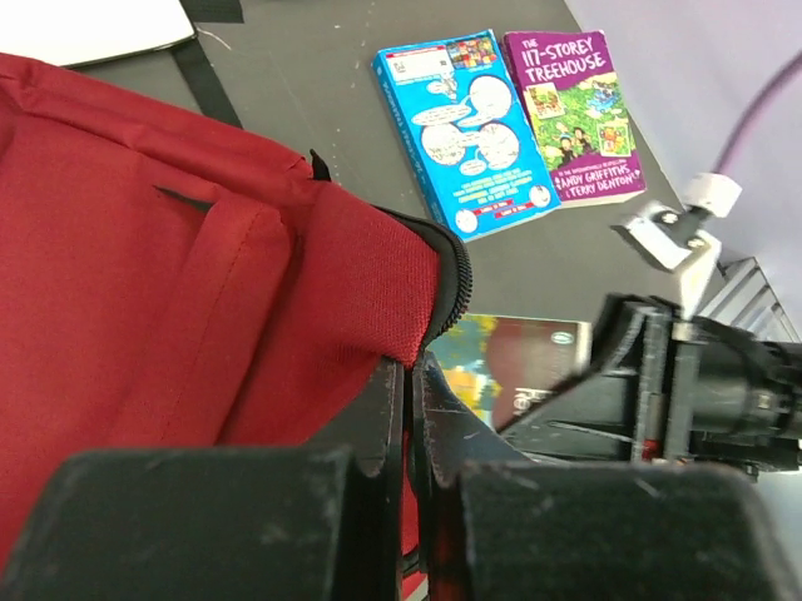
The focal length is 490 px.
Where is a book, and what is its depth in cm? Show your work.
Position in the image: (449, 93)
Opposite edges: (430, 43), (503, 228)
Span in the image = sqrt((503 - 430)^2 + (228 - 43)^2) = 199 px
Real span: about 19.8 cm
Depth = focal length * real span / span in the image = 490 * 19.8 / 199 = 48.8 cm
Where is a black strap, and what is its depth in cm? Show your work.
Position in the image: (198, 74)
Opposite edges: (193, 94), (220, 80)
Span in the image = sqrt((220 - 193)^2 + (94 - 80)^2) = 30 px
Real span: about 2.6 cm
Depth = focal length * real span / span in the image = 490 * 2.6 / 30 = 42.5 cm
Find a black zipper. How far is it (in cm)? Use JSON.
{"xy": [455, 287], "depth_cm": 14.3}
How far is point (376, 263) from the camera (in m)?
0.143
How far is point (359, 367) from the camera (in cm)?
13.7
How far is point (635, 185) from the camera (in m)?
0.553
